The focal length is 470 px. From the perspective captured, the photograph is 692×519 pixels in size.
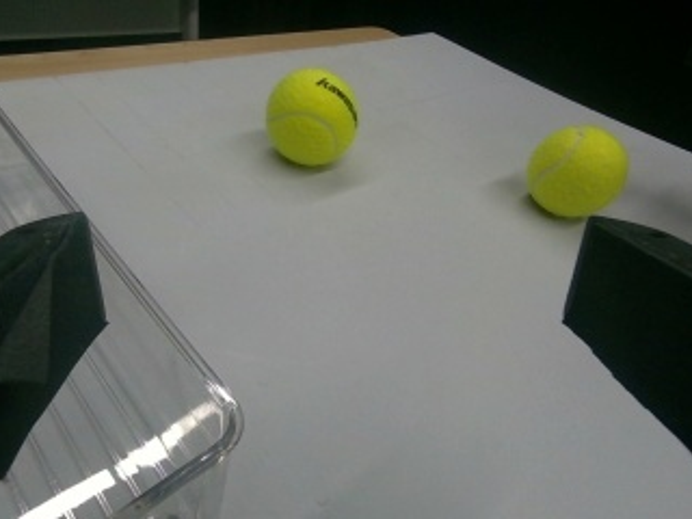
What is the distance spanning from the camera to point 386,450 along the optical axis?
194 mm

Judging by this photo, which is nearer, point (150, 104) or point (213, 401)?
point (213, 401)

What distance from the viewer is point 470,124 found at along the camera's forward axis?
478mm

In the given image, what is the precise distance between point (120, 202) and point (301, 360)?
14.9cm

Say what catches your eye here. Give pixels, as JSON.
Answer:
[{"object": "clear plastic bin", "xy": [178, 357]}]

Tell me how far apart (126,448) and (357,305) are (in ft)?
0.426

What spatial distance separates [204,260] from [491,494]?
0.571 ft

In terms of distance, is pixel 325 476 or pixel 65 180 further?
pixel 65 180

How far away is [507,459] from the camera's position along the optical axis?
8.03 inches

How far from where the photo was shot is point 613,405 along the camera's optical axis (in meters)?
0.241

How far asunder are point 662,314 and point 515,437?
0.524 ft

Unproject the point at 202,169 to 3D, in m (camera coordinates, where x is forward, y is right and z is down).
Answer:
(0.313, -0.098, -0.061)

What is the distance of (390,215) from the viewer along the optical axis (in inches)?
12.77

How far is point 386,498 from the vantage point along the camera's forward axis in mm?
179

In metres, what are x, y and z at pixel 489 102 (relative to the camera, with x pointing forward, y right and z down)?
(0.542, 0.161, -0.177)

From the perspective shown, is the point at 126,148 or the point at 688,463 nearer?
the point at 688,463

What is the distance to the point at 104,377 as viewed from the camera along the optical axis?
18.6cm

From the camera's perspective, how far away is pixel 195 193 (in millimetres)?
292
